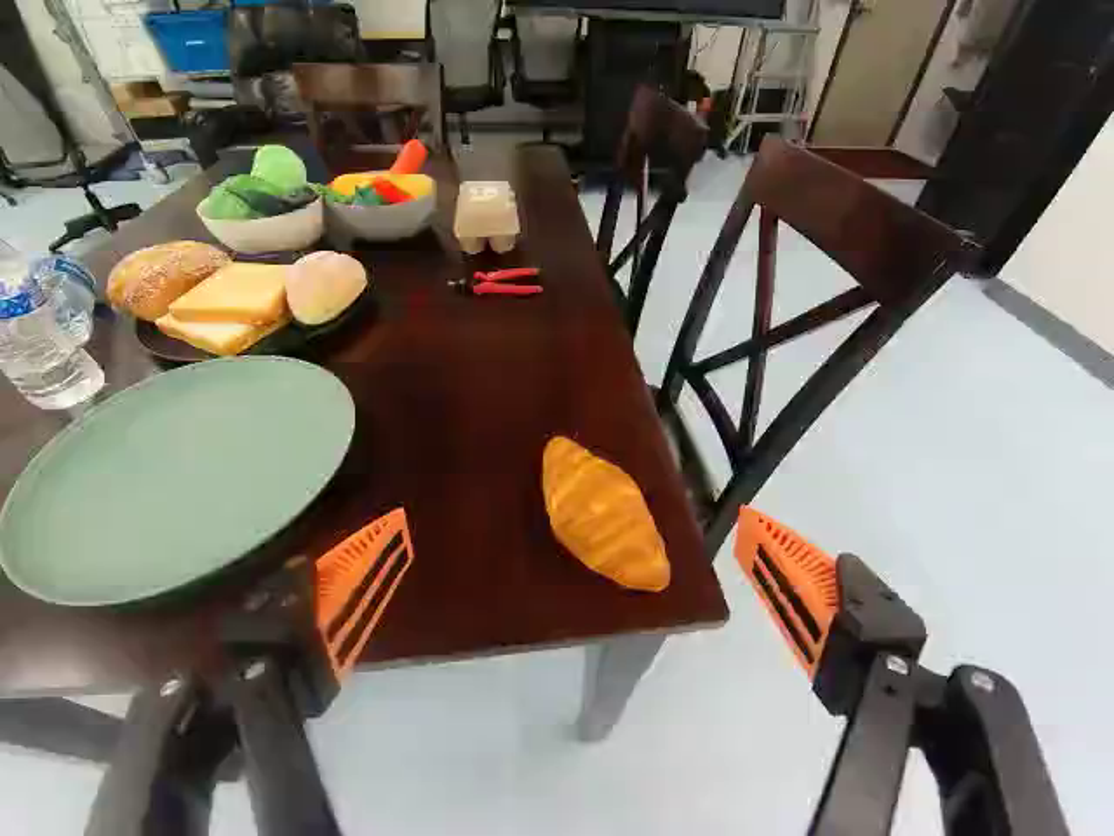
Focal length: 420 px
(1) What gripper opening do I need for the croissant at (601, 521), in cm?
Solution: 6.7 centimetres.
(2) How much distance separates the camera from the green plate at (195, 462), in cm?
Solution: 34.0 centimetres.
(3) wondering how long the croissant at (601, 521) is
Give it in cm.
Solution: 12.3 centimetres.
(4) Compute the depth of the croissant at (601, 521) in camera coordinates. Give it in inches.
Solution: 10.9 inches.
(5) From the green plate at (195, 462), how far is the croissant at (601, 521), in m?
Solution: 0.340 metres.
